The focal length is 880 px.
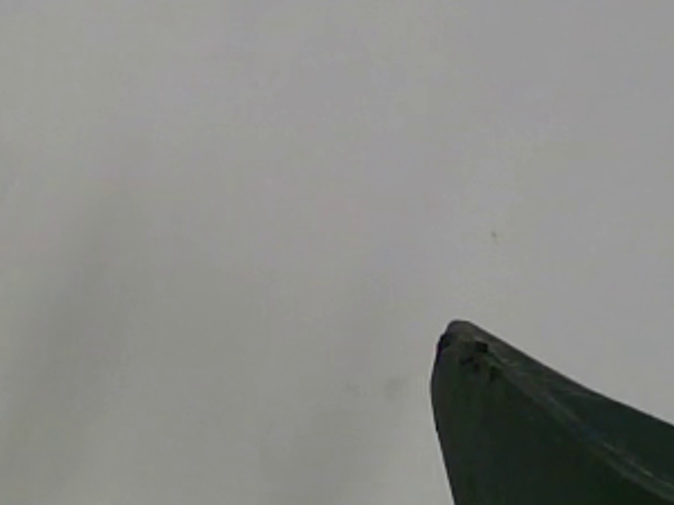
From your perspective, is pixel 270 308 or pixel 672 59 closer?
pixel 270 308

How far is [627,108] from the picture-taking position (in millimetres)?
479

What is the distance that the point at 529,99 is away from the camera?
46.0 centimetres

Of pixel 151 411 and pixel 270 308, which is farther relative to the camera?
pixel 270 308

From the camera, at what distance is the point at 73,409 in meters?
0.344

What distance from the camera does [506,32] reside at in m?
0.467

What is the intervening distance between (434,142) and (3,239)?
0.682 ft

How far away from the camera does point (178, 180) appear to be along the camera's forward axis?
38.4 centimetres

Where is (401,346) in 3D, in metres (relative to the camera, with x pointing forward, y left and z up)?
(0.400, -0.027, -0.042)

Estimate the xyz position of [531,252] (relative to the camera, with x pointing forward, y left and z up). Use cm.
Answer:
(43.6, -9.0, 0.0)

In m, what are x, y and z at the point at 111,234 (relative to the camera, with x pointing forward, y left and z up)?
(0.368, 0.097, 0.008)

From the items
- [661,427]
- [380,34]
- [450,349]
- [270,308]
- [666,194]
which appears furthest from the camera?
[666,194]

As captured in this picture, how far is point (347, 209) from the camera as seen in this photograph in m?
0.409

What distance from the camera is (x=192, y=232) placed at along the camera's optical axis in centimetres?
38.0

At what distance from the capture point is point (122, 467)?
0.344 meters

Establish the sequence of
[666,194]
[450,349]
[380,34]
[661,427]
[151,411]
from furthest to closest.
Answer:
1. [666,194]
2. [380,34]
3. [151,411]
4. [450,349]
5. [661,427]

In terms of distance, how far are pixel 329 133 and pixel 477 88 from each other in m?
0.085

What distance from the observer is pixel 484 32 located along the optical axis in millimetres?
462

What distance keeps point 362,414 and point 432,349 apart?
45mm

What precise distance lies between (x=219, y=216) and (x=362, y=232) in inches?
2.64

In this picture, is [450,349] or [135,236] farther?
[135,236]

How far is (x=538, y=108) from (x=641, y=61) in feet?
0.240

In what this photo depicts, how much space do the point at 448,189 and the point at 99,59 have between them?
0.174 metres
